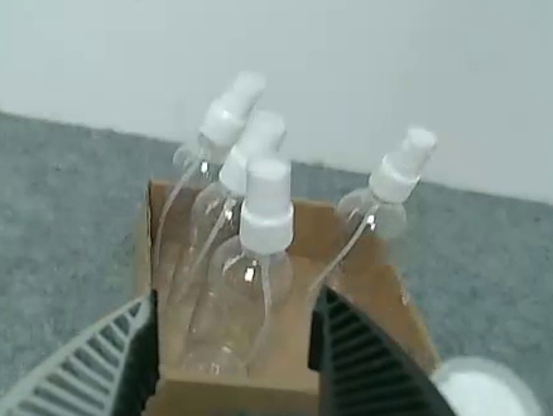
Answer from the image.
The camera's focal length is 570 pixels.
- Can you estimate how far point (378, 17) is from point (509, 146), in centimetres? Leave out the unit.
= 20.0
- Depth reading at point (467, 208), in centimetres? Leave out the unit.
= 57.7
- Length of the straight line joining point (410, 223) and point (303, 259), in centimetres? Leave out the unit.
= 13.9
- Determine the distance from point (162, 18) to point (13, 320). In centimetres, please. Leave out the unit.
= 27.0
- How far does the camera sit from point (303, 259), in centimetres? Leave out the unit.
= 42.9
